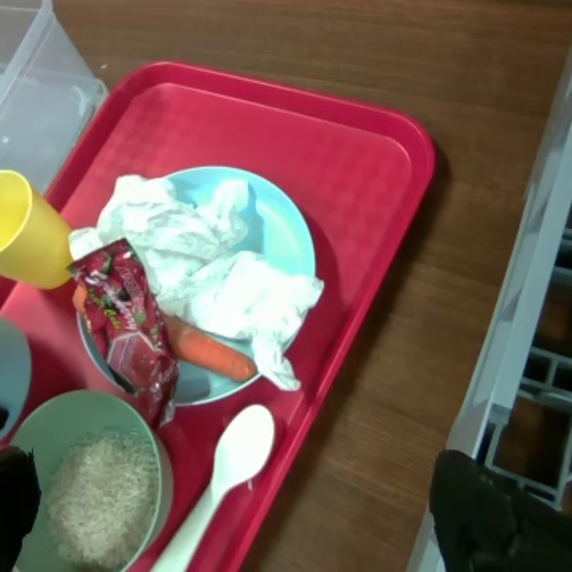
L/R of the red tray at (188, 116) w.r.t. gripper: left
L/R of the red shiny wrapper w.r.t. gripper: left
the red shiny wrapper ahead of fingertips along the gripper's pointing direction (centimeters): 24.0
up/down move to align with the red tray (tool frame) (centimeters): up 1.7
the red tray approach-axis distance ahead of gripper (centimeters): 40.6
